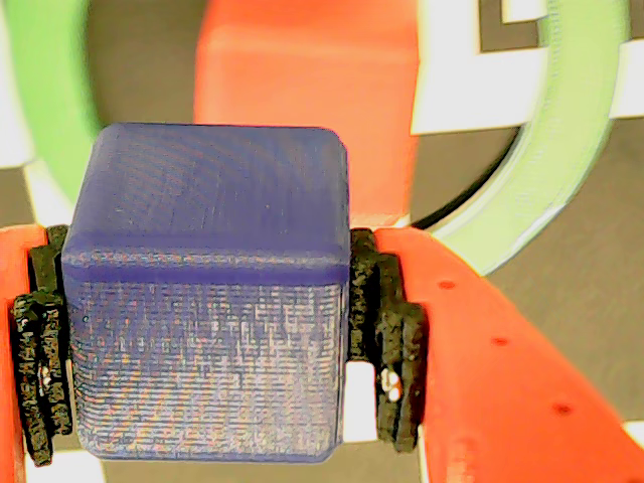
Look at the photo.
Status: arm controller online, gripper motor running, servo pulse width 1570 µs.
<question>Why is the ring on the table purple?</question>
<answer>It isn't purple; it's green.</answer>
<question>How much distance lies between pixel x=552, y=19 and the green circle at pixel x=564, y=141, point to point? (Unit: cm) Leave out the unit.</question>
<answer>1.8</answer>
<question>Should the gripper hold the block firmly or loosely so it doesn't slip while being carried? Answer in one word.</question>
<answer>Firmly</answer>
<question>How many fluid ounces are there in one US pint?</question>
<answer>16 fluid ounces</answer>
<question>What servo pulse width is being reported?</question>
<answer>1570 µs</answer>
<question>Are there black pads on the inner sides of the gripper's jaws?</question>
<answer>Yes, there are.</answer>
